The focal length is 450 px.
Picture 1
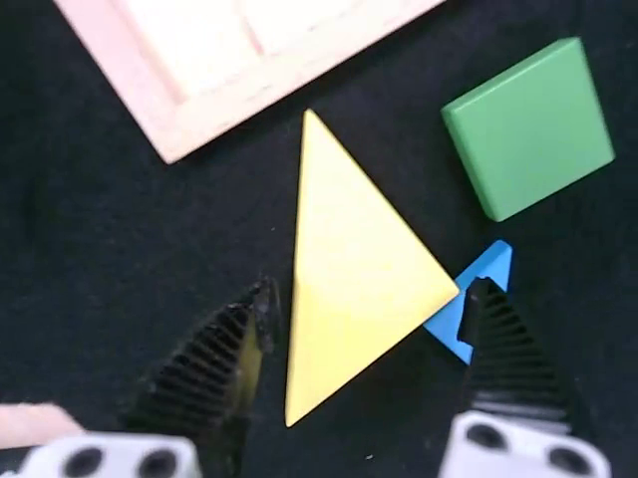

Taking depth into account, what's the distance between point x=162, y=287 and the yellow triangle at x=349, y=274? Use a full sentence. Point x=162, y=287 and the yellow triangle at x=349, y=274 are 0.054 m apart.
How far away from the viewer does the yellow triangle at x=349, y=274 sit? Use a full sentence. The estimated depth of the yellow triangle at x=349, y=274 from the camera is 0.133 m.
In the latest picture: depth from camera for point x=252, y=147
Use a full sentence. Judging by eye, point x=252, y=147 is 0.121 m from the camera.
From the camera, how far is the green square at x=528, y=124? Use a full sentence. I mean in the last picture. The camera is separated from the green square at x=528, y=124 by 0.121 m.
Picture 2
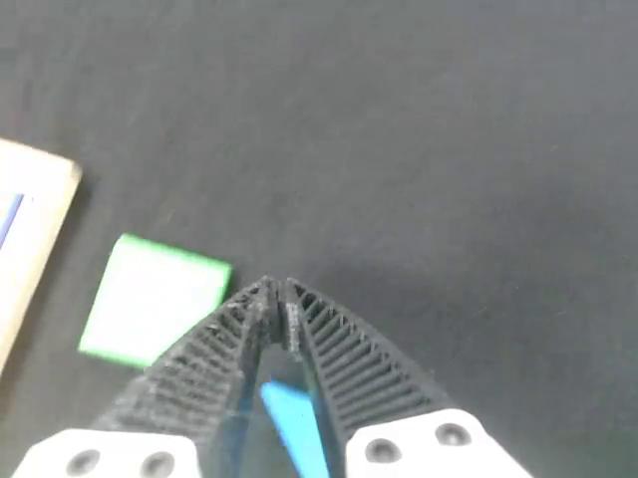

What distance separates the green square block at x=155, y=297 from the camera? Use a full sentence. The camera sees the green square block at x=155, y=297 at a depth of 0.141 m.
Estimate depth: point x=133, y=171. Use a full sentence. Measured from the camera, point x=133, y=171 is 0.152 m away.
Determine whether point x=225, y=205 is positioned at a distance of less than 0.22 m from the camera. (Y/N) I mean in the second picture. Y.
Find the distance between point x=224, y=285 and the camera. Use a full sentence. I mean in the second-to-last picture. Judging by eye, point x=224, y=285 is 0.133 m from the camera.
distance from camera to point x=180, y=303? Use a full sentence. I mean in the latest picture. The depth of point x=180, y=303 is 0.142 m.
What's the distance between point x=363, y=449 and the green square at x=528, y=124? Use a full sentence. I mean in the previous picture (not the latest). The real-world distance between point x=363, y=449 and the green square at x=528, y=124 is approximately 0.122 m.
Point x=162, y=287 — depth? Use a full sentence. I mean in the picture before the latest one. Point x=162, y=287 has a depth from the camera of 0.131 m.
